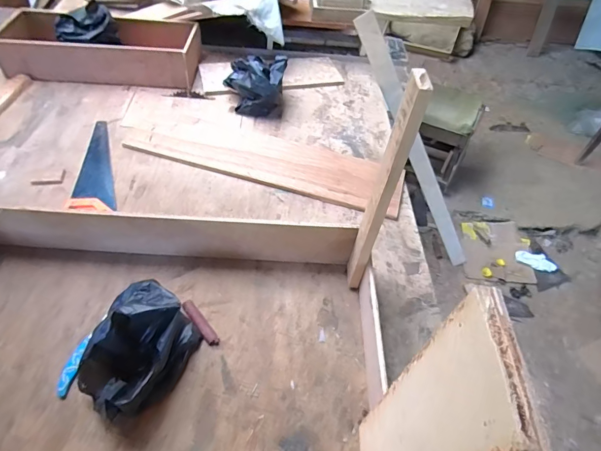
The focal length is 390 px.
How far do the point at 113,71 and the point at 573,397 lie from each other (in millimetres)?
1958

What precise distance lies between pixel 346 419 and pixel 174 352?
0.310 meters

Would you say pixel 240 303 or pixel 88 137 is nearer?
pixel 240 303

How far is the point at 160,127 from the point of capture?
42.16 inches

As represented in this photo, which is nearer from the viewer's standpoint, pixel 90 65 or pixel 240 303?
pixel 240 303

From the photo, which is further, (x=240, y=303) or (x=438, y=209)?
(x=438, y=209)

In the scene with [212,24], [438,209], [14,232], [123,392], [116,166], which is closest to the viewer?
[123,392]

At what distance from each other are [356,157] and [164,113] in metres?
0.559

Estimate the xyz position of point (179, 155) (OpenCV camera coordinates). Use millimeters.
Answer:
(-317, -184, 1021)

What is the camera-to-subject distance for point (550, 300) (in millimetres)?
1715

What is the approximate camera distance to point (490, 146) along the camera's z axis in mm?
2314

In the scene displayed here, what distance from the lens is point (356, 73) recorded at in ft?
4.449

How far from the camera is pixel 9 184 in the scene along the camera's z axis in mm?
909

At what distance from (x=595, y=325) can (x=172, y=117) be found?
1.815 meters

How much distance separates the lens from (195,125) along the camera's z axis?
1.091 meters

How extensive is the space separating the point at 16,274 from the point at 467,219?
73.54 inches

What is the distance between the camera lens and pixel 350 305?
2.596 ft

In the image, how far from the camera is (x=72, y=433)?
1.989ft

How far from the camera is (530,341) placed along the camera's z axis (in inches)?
61.81

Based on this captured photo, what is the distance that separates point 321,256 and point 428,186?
89.5 centimetres

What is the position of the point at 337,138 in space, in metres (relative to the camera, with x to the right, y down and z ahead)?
(0.108, -0.254, 1.131)

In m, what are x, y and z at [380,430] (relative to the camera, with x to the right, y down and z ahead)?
(0.107, 0.276, 0.526)

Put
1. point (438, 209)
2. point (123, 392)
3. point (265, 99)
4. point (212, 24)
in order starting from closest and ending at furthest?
1. point (123, 392)
2. point (265, 99)
3. point (212, 24)
4. point (438, 209)
